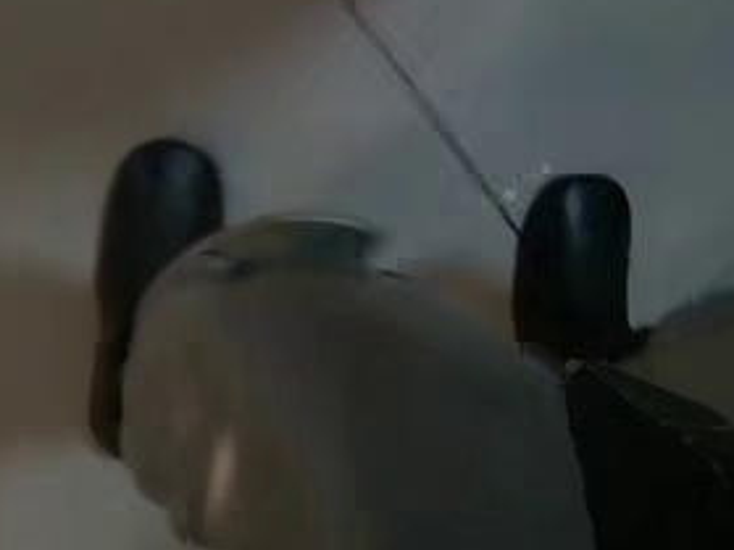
**what's the real distance pixel (498, 148) to pixel (269, 22)
(in cm) Roughly is fine.**
About 15cm.

**30cm: is pixel (498, 148) farther than that from the camera? Return a boolean.**
True

**What is the depth value of pixel (269, 22) in cm? Roughly is fine.**
About 58cm.

**In three-dimensional space, how far apart are pixel (53, 214) and pixel (501, 106) in cm? Roughly is fine.**
About 26cm.

